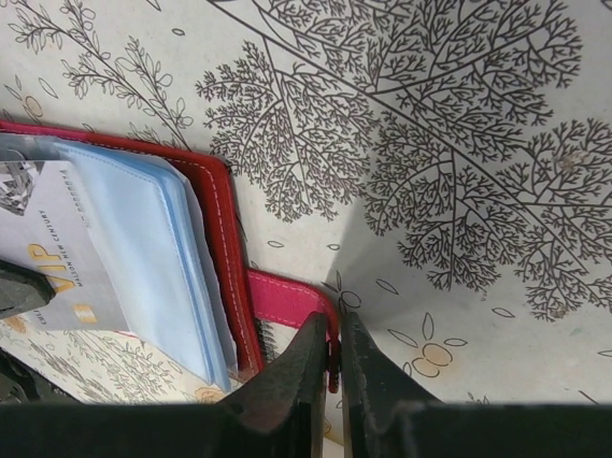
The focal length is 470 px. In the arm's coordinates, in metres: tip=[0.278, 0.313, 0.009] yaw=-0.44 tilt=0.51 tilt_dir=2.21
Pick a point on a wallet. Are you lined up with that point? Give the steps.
Wallet: at (264, 296)
Going straight down, the gripper lands at: (340, 311)
Gap right in the picture: about -0.028 m
Gap up in the picture: about -0.002 m
Picture right, in the arm's axes = (cos(yaw), sin(yaw)) = (cos(-0.44), sin(-0.44)) = (0.905, -0.426)
Picture up, in the arm's axes = (-sin(yaw), cos(yaw)) = (0.426, 0.905)
Move = gap right * picture right + gap up * picture up = -0.028 * (0.905, -0.426) + (-0.002) * (0.426, 0.905) = (-0.026, 0.010) m
Target = tip + move = (0.278, 0.313) + (-0.026, 0.010) = (0.252, 0.323) m
Distance to move = sqrt((-0.026)^2 + 0.010^2) = 0.028 m
Lined up (within 0.02 m)? 0.028 >= 0.02, so no
